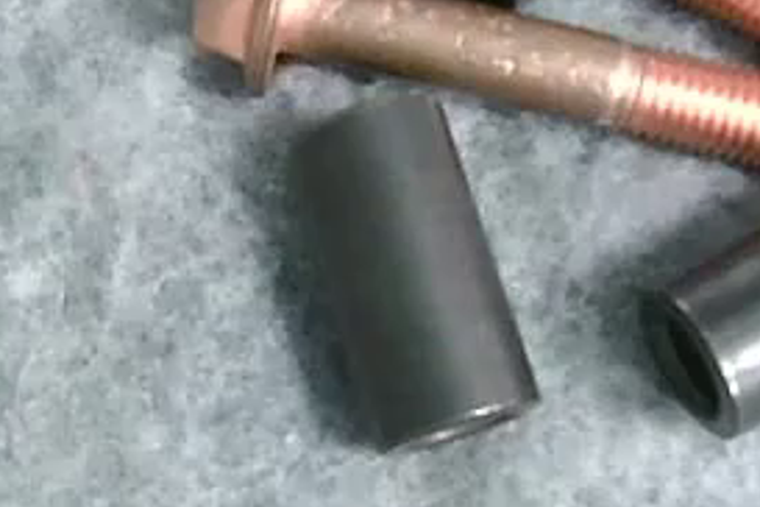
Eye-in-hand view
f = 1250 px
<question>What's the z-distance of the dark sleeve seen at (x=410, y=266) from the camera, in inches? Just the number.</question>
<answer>4.9</answer>
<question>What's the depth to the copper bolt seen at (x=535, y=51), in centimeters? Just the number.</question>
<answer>12.9</answer>
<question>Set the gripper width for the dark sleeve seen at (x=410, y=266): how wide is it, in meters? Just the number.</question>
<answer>0.018</answer>
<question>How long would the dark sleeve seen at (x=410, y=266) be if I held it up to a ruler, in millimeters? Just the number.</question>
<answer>35</answer>
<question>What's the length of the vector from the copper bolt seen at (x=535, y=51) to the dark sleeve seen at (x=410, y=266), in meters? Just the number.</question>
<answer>0.027</answer>
